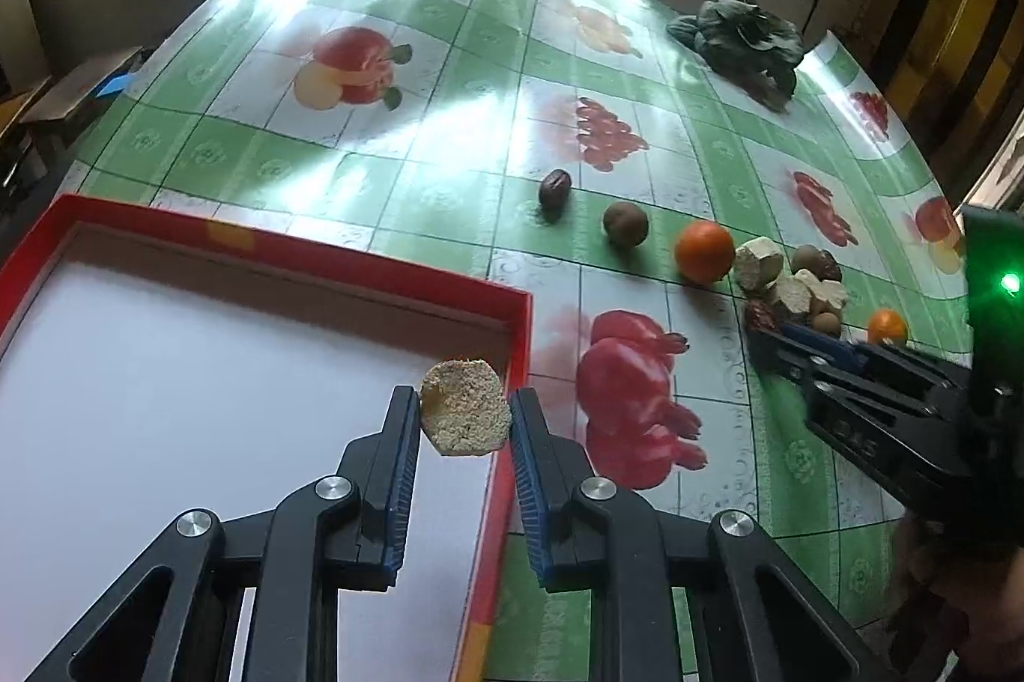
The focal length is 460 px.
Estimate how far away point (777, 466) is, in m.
0.177
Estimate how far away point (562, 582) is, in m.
0.070
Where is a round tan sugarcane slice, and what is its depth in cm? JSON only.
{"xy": [466, 417], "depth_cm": 11.7}
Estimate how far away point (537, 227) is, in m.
0.249
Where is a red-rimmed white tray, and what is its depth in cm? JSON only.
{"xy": [130, 403], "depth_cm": 15.6}
